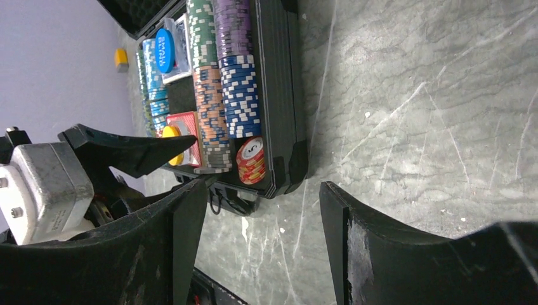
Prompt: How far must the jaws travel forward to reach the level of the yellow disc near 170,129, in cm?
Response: 15.0

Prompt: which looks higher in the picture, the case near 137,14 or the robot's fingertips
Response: the case near 137,14

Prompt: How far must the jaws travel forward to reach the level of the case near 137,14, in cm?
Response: 34.7

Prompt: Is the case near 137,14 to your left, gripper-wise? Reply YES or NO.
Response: YES

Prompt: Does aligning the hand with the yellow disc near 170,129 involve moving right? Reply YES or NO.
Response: NO

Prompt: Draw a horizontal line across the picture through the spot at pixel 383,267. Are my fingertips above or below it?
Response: above

